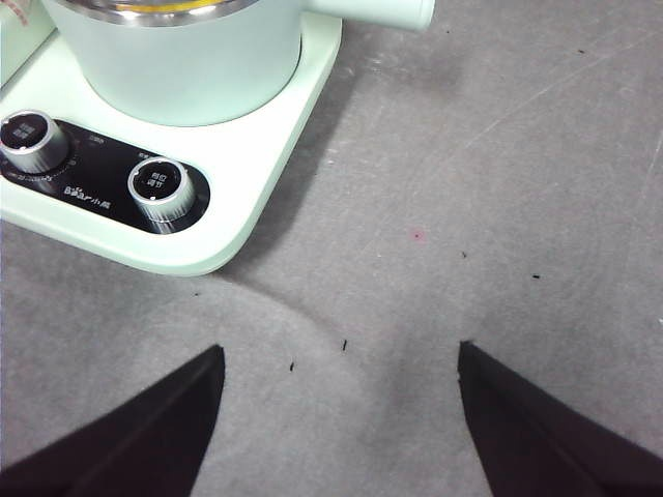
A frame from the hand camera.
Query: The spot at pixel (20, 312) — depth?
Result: Estimated at 30 cm.
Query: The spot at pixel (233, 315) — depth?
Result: Estimated at 31 cm.
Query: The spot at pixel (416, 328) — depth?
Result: Estimated at 32 cm.
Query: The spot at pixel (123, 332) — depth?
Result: Estimated at 30 cm.
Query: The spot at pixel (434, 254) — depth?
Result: Estimated at 34 cm.
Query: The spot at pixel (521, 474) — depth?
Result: Estimated at 9 cm.
